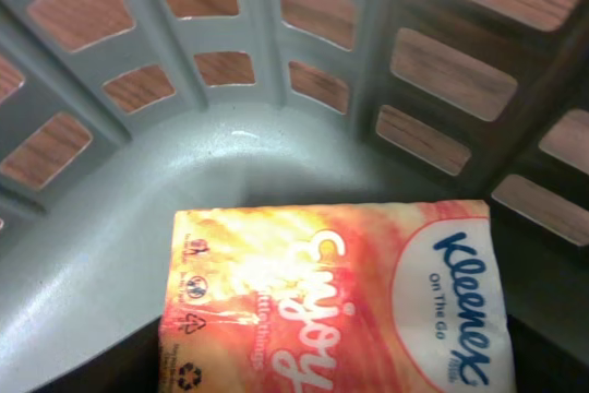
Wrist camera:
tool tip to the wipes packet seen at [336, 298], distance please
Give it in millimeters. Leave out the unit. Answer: 26
